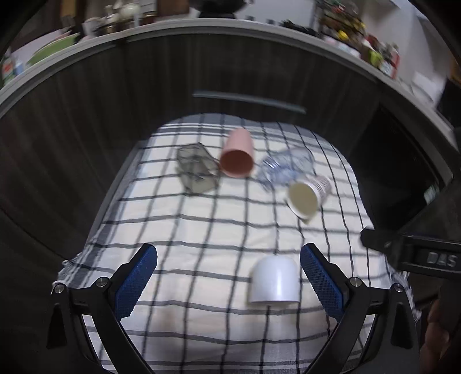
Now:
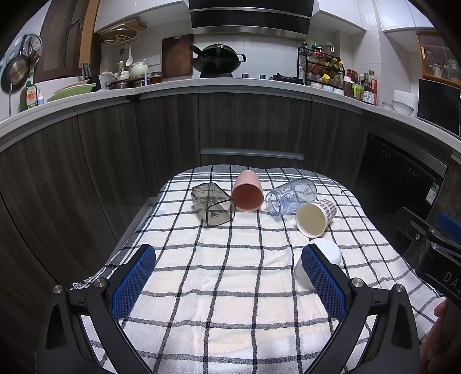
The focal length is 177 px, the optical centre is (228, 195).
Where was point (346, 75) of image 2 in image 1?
[365, 39]
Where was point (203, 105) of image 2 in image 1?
[199, 46]
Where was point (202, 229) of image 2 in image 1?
[186, 197]
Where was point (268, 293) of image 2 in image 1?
[246, 277]
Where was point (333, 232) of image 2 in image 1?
[324, 212]
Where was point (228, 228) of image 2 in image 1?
[213, 197]
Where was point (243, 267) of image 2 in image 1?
[225, 246]
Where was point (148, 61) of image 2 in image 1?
[141, 1]
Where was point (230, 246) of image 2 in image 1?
[213, 220]
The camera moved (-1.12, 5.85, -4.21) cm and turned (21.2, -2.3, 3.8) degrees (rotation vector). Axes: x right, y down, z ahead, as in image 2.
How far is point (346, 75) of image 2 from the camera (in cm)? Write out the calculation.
Same point in image 1: (365, 39)
Lens distortion: too large to triangulate
Depth by eye ≈ 88.8 cm
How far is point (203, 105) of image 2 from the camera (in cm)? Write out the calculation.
Same point in image 1: (199, 46)
Lens distortion: too large to triangulate
Depth by eye ≈ 80.4 cm
